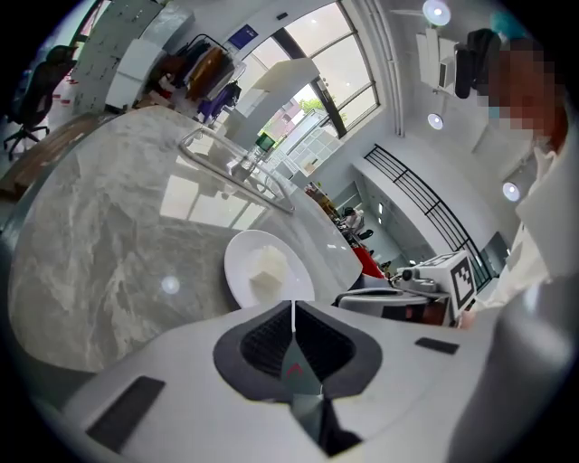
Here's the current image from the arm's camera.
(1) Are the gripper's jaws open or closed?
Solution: Closed or nearly closed
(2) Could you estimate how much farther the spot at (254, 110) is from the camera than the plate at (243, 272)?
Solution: 1.10 m
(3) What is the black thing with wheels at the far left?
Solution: An office chair
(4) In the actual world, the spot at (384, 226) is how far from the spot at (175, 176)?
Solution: 7.91 m
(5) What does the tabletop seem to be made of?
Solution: It seems to be made of polished grey marble or a similar stone.
